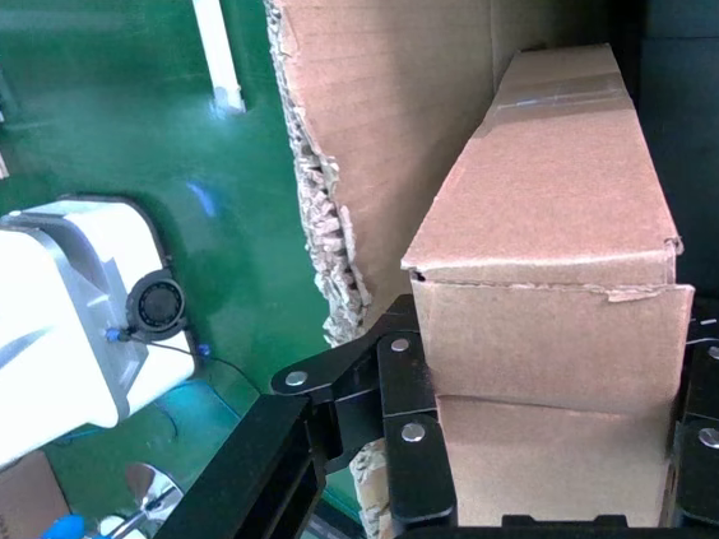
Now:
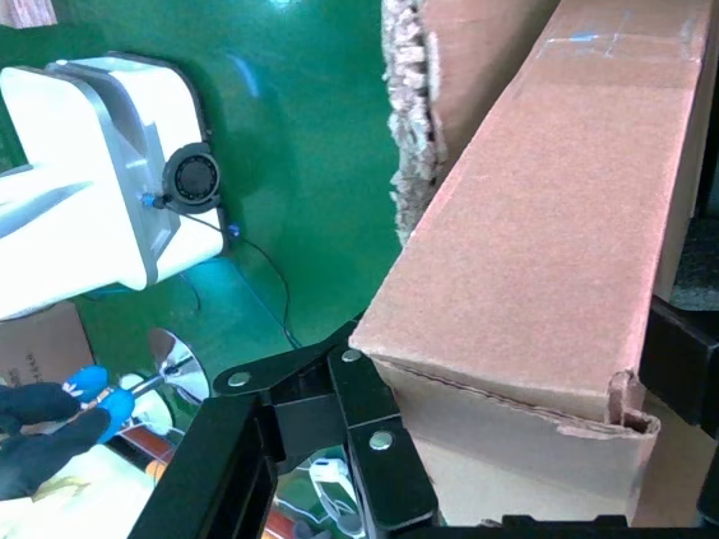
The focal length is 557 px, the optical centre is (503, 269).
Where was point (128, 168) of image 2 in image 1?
[89, 307]
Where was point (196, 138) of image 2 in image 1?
[157, 265]
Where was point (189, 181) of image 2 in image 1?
[153, 309]
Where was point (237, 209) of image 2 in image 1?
[205, 328]
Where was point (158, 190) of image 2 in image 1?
[122, 323]
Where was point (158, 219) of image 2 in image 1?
[125, 352]
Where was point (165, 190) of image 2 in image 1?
[129, 322]
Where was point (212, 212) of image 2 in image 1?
[179, 335]
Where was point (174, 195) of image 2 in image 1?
[139, 325]
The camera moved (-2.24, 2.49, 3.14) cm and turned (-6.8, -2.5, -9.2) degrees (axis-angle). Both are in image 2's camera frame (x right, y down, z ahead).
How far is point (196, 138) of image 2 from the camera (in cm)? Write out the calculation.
Match in image 1: (157, 265)
Lens distortion: small
Without the rotation = (157, 265) rotated by (6.8, 2.5, 9.2) degrees = (196, 147)
Shift in y = 147 − 138 = 9 px, too small to triangulate
Depth ≈ 167.8 cm
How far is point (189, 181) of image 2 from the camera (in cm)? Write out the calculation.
Match in image 1: (153, 309)
Lens distortion: small
Without the rotation = (153, 309) rotated by (6.8, 2.5, 9.2) degrees = (188, 190)
Shift in y = 190 − 181 = 9 px, too small to triangulate
Depth ≈ 169.3 cm
